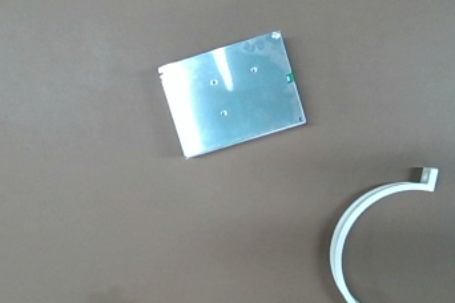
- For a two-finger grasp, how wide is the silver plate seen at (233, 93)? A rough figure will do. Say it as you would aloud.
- one hundred twenty-nine millimetres
